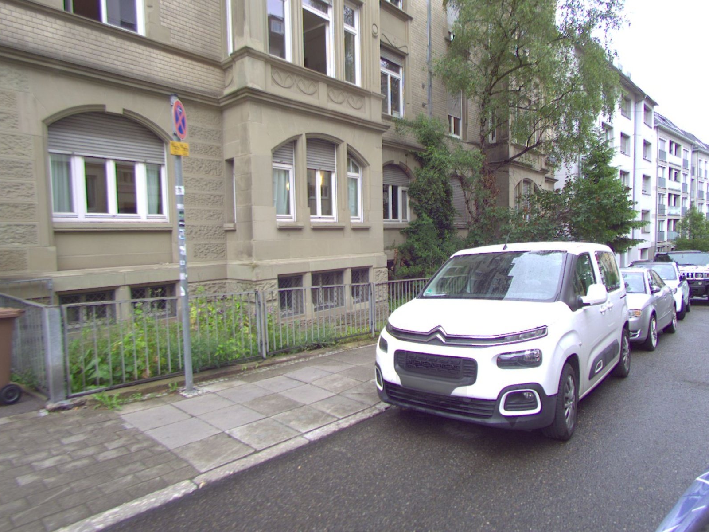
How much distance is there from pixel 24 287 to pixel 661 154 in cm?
5465

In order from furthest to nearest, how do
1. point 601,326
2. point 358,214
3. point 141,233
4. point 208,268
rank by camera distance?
point 358,214, point 208,268, point 141,233, point 601,326

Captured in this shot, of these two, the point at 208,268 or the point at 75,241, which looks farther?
the point at 208,268

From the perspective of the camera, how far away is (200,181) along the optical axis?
9048 mm

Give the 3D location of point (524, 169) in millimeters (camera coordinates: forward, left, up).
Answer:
(18964, -7384, 4009)

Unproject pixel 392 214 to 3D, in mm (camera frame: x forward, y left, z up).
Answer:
(14436, -1243, 1622)

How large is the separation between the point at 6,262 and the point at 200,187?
3.50 meters

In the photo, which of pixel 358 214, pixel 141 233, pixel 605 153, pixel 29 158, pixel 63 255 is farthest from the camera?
pixel 605 153

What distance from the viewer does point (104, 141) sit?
311 inches

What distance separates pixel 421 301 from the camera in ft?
15.0

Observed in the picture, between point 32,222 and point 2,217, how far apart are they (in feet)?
1.23

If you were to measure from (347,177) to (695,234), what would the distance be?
4643cm

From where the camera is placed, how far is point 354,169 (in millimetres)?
11535

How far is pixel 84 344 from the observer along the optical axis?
6157mm

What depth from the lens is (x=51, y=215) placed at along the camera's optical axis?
7259 millimetres

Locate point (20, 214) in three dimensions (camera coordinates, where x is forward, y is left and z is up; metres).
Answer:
(6.81, 5.16, 0.77)

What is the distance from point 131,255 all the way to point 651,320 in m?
9.27

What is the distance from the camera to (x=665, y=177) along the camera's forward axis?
46.9m

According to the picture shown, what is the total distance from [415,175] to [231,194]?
726 centimetres

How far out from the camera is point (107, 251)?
7890 millimetres

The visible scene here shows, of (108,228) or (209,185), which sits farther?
(209,185)

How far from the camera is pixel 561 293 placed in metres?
4.16
